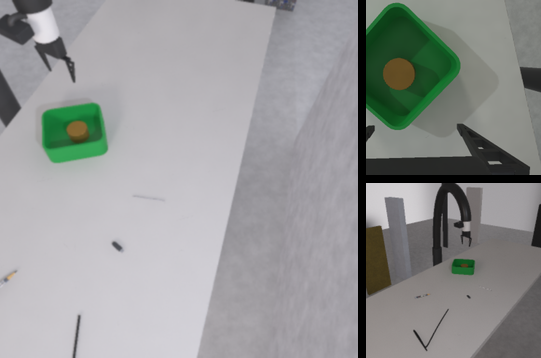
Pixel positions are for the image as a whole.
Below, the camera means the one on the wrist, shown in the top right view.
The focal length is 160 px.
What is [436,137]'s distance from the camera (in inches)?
12.78

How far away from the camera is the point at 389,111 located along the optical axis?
0.933ft

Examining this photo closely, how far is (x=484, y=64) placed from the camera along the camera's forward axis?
317mm

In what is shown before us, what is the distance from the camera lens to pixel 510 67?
328 mm

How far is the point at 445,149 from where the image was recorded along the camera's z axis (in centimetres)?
33.2

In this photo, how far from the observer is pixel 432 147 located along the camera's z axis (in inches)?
12.86

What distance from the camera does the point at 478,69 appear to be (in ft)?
1.040

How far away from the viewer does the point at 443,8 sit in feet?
0.942

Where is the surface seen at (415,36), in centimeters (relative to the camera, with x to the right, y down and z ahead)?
(-7.0, -9.2, 28.3)
